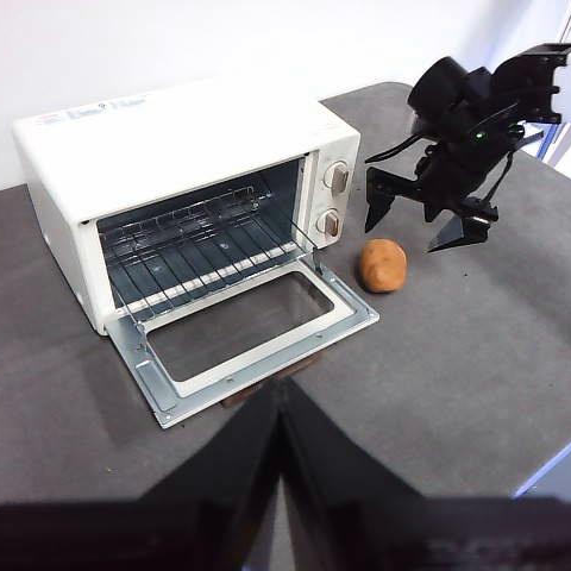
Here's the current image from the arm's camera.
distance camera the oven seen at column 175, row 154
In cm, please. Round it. 59 cm
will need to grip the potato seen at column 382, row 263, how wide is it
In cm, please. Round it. 7 cm
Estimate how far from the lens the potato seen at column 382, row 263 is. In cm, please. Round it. 72 cm
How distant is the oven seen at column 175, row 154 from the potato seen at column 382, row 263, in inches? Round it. 12 in
